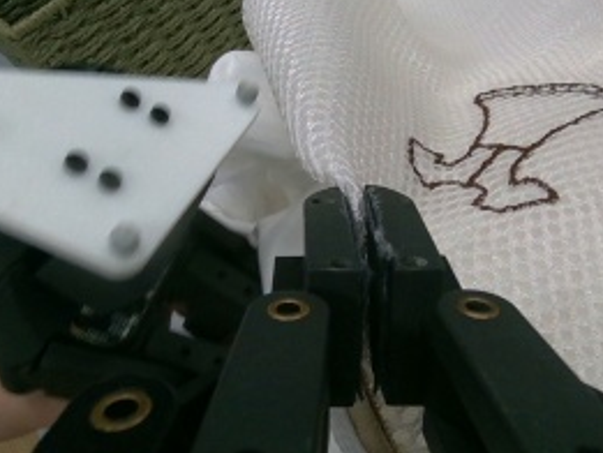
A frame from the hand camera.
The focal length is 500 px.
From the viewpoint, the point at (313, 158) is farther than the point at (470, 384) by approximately 0.073 meters.
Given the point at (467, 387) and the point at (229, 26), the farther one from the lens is the point at (229, 26).
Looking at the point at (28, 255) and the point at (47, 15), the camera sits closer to the point at (28, 255).
